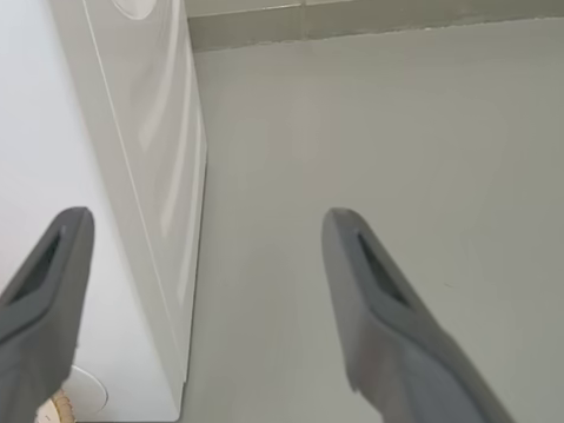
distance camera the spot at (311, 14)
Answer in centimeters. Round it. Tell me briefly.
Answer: Seen from the camera, the spot at (311, 14) lies at a depth of 106cm.
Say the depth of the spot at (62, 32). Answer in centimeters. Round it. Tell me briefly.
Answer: In camera coordinates, the spot at (62, 32) has a depth of 28cm.
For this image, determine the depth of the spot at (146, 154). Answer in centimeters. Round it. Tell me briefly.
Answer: The range from the camera to the spot at (146, 154) is 46cm.
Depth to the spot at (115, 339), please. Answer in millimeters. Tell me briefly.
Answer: Measured from the camera, the spot at (115, 339) is 452mm away.
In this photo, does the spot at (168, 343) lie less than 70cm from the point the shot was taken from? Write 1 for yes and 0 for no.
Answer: 1
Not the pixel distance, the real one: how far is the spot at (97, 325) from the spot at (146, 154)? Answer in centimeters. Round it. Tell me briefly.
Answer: Going straight from the spot at (97, 325) to the spot at (146, 154) covers 14cm.
